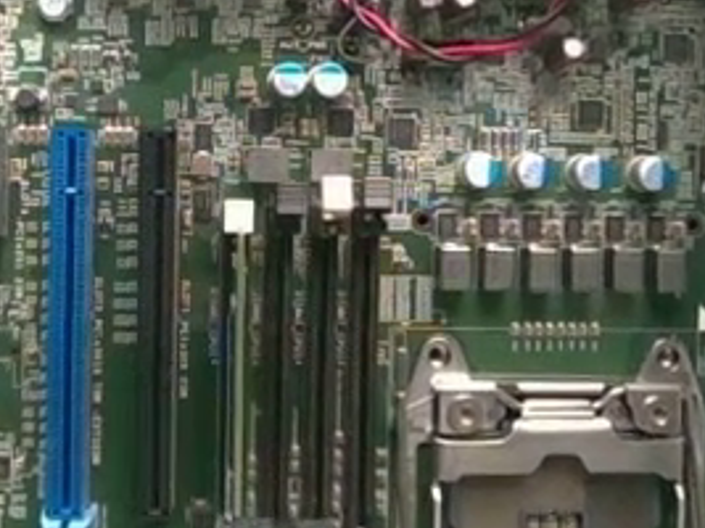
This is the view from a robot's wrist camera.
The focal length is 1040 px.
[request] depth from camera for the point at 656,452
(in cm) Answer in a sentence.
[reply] From the look of it, the point at 656,452 is 26 cm from the camera.
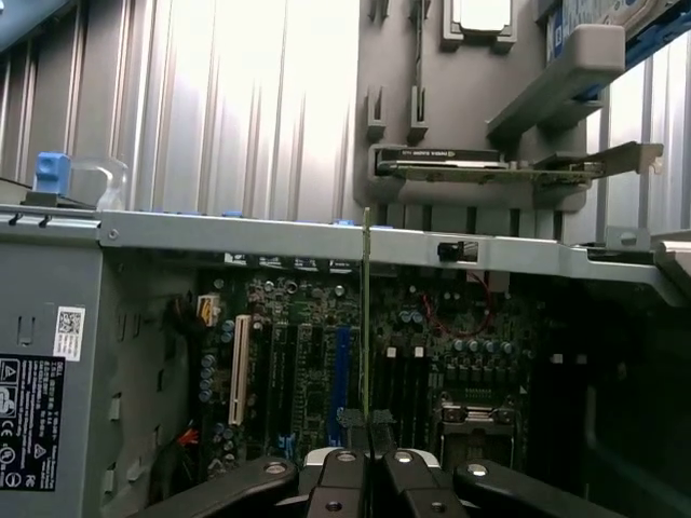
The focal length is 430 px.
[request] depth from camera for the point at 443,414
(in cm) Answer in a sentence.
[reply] From the look of it, the point at 443,414 is 35 cm from the camera.
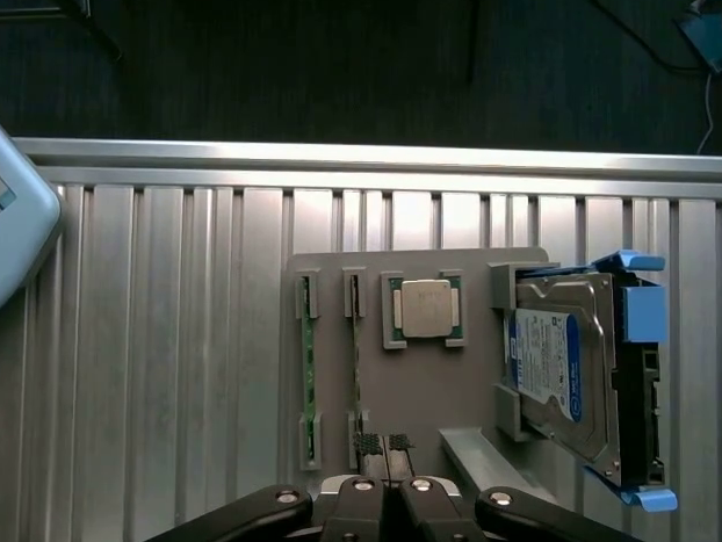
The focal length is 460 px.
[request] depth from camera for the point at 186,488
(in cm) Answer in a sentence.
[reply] From the look of it, the point at 186,488 is 36 cm from the camera.
